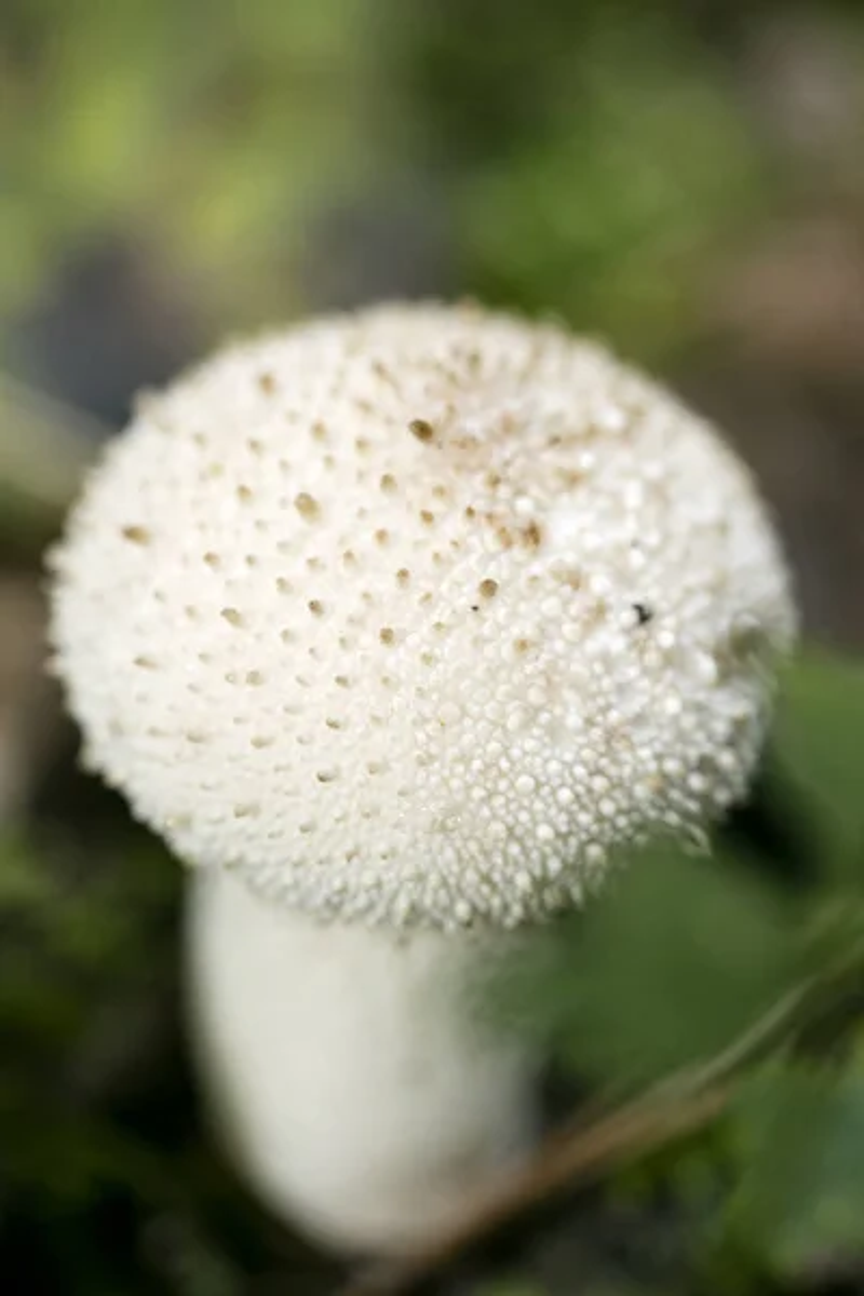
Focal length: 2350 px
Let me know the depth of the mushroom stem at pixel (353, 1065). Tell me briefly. Somewhere near 146 mm.
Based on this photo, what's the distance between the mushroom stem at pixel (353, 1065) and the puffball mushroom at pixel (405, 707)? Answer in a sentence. I get 40 mm.
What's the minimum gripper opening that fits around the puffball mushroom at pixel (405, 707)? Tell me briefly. Probably around 36 mm.
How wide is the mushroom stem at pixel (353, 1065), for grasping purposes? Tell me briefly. 21 mm
